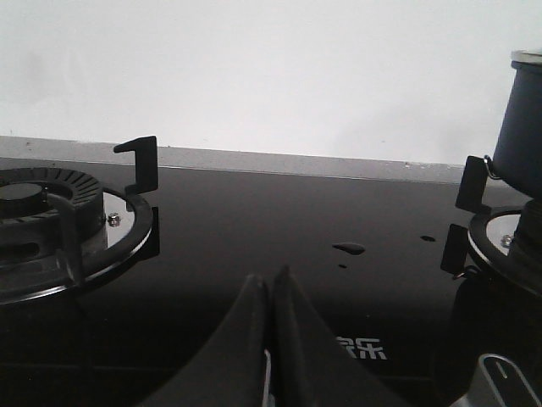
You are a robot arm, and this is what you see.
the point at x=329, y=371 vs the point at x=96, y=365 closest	the point at x=329, y=371
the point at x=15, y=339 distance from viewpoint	0.22 metres
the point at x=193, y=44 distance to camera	0.51 metres
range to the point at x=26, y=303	0.25 metres
